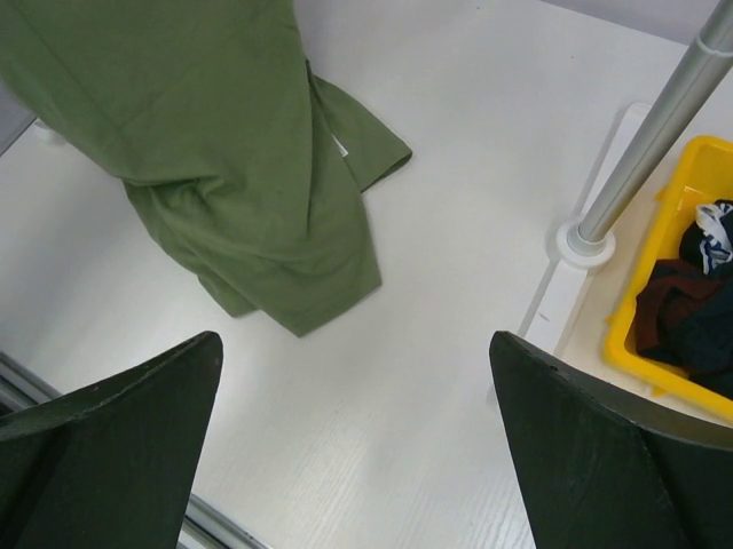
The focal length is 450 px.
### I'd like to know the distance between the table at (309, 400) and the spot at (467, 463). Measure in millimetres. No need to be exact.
The distance from the table at (309, 400) to the spot at (467, 463) is 155 millimetres.

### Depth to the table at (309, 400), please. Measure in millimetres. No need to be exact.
Seen from the camera, the table at (309, 400) lies at a depth of 427 millimetres.

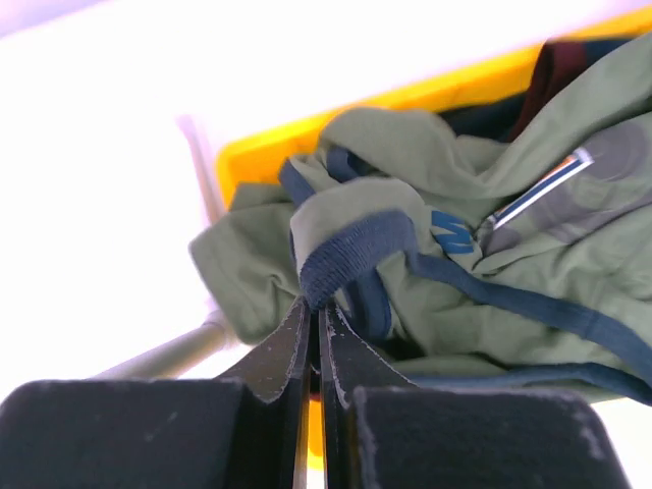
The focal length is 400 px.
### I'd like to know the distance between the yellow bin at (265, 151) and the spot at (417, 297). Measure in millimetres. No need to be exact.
The distance from the yellow bin at (265, 151) to the spot at (417, 297) is 150 millimetres.

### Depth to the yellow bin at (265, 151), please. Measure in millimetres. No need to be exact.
Seen from the camera, the yellow bin at (265, 151) lies at a depth of 292 millimetres.

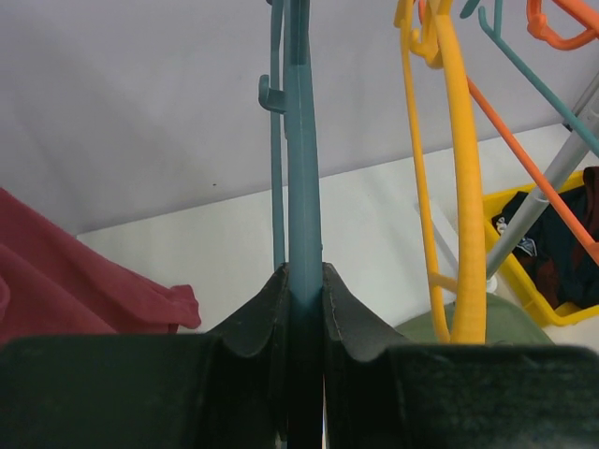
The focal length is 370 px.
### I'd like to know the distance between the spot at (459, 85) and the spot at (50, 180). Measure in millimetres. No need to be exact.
The distance from the spot at (459, 85) to the spot at (50, 180) is 662 millimetres.

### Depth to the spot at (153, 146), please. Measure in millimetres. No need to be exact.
Seen from the camera, the spot at (153, 146) lies at a depth of 612 millimetres.

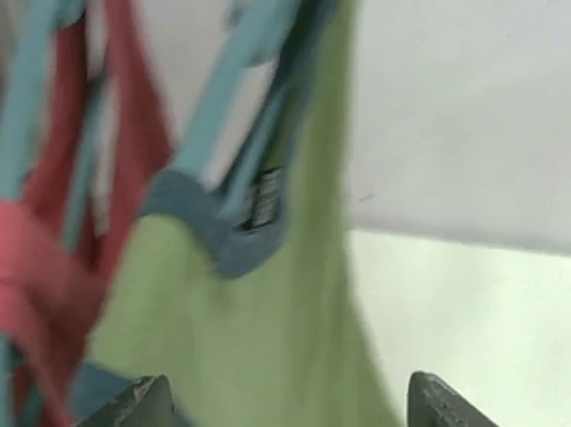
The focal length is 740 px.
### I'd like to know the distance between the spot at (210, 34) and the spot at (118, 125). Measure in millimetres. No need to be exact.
The distance from the spot at (210, 34) to the spot at (118, 125) is 351 millimetres.

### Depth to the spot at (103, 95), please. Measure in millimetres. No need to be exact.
Seen from the camera, the spot at (103, 95) lies at a depth of 355 millimetres.

